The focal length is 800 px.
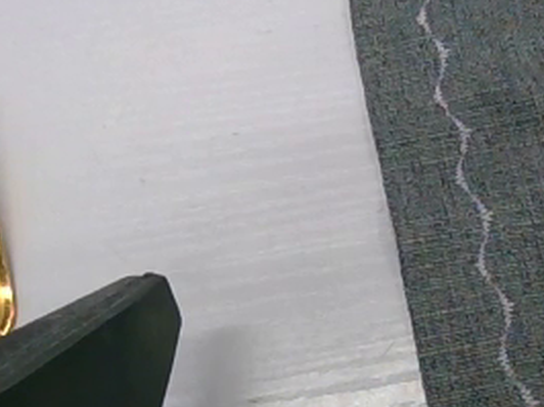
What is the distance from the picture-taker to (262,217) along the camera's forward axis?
0.625ft

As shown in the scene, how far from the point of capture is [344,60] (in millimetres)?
202

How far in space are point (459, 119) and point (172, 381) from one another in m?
0.089

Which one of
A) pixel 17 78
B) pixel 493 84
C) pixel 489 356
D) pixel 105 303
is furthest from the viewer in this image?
pixel 17 78

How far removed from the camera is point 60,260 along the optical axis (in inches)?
7.68

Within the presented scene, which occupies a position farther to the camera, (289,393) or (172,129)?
(172,129)

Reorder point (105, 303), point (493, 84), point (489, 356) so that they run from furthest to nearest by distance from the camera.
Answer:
1. point (493, 84)
2. point (489, 356)
3. point (105, 303)

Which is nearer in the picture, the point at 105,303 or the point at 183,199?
the point at 105,303

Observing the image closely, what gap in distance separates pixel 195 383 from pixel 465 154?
0.080 m

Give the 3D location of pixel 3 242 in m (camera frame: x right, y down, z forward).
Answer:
(-0.061, 0.009, 0.199)

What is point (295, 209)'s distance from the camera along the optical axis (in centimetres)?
19.0

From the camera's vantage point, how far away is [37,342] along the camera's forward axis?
0.373 feet

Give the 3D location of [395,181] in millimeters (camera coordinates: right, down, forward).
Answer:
(29, -5, 188)

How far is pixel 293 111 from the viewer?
199mm

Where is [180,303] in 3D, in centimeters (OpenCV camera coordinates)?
(-2.0, 2.2, 18.7)

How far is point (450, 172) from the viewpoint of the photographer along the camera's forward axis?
0.186 meters

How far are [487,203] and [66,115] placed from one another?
105 millimetres

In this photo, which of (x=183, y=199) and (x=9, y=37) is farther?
(x=9, y=37)

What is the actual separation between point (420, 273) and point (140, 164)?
0.072 meters

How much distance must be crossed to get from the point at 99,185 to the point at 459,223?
86 mm

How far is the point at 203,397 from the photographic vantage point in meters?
0.178

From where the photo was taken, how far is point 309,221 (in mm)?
188

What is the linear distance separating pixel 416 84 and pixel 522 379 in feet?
0.249
